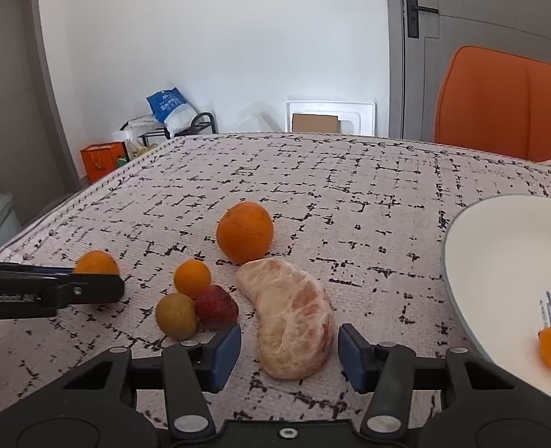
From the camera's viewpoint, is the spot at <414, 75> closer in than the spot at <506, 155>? No
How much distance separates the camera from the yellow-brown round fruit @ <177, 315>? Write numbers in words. Seven inches
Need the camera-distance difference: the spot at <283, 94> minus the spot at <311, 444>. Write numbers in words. Sixty-four inches
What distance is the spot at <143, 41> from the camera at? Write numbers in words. Sixty-nine inches
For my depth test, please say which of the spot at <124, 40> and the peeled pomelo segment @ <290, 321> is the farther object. The spot at <124, 40>
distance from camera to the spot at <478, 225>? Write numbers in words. Seven inches
